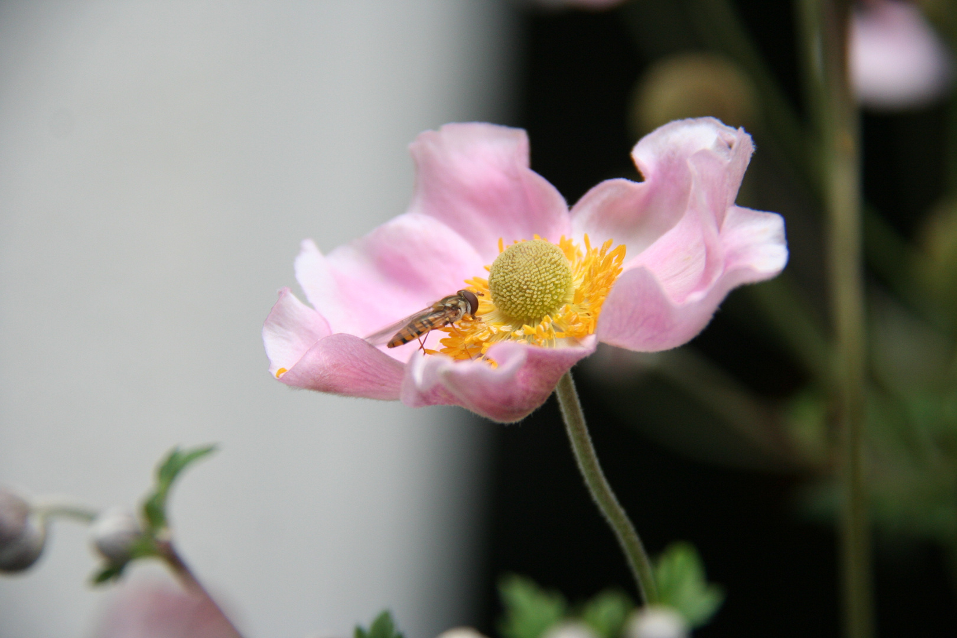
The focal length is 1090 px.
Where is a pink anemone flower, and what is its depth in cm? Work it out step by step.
Location: (523, 271)
Edges: (267, 344), (780, 217)
Apparent size = √((780 - 267)² + (344 - 217)²) = 528 px
Real size ≈ 5.6 cm
Depth = focal length · real size / apparent size = 1090 · 5.6 / 528 = 11.6 cm
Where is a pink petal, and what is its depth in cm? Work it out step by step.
Location: (490, 383)
Edges: (402, 390), (593, 350)
Apparent size = √((593 - 402)² + (390 - 350)²) = 195 px
Real size ≈ 1.7 cm
Depth = focal length · real size / apparent size = 1090 · 1.7 / 195 = 9.5 cm
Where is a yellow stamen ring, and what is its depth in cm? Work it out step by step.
Location: (541, 296)
Edges: (443, 344), (623, 254)
Apparent size = √((623 - 443)² + (344 - 254)²) = 201 px
Real size ≈ 2.2 cm
Depth = focal length · real size / apparent size = 1090 · 2.2 / 201 = 11.9 cm
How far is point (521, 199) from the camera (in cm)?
12.1
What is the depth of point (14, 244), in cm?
17.2
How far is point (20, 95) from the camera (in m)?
0.173
